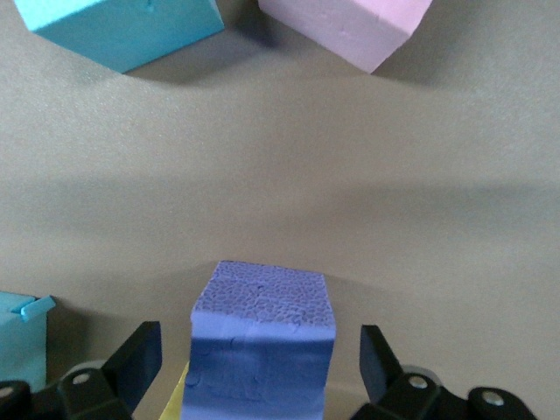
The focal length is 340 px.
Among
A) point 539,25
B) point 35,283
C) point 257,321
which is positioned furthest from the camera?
point 35,283

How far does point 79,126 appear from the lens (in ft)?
0.581

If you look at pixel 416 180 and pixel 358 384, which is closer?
pixel 416 180

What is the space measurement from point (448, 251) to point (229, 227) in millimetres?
120

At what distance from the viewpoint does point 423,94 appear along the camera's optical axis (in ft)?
0.559

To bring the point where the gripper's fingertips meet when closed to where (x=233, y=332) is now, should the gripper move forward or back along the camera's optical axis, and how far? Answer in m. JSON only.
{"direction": "back", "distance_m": 0.035}

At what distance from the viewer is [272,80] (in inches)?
6.73

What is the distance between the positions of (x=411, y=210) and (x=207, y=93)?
0.123 meters

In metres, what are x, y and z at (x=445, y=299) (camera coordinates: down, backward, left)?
(0.048, -0.190, -0.092)

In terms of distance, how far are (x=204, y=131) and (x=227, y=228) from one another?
53 millimetres

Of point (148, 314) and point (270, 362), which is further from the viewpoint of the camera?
point (148, 314)

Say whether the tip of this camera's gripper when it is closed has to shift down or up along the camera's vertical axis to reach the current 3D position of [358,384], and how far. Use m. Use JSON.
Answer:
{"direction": "down", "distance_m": 0.040}

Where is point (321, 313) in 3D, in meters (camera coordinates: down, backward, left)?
(0.042, -0.141, -0.016)

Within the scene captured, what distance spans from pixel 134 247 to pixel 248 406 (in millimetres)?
105

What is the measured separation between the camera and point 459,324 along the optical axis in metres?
0.192

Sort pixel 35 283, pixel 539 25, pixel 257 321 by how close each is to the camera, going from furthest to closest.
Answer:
pixel 35 283, pixel 539 25, pixel 257 321

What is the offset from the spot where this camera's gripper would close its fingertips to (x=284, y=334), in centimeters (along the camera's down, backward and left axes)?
(-1.6, 3.5, -1.1)

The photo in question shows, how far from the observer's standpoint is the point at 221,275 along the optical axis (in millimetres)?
168

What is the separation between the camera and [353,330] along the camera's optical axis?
194mm

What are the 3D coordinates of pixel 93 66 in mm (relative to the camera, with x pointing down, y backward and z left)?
(-75, -171, 97)

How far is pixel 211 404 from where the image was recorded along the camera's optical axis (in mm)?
134

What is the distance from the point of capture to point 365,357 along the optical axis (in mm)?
140

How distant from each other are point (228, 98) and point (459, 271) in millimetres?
156

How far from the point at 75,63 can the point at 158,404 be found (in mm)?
199

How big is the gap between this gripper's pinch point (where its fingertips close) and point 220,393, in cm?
3.5

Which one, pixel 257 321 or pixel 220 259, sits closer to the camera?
pixel 257 321

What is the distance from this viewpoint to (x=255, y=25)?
0.167 metres
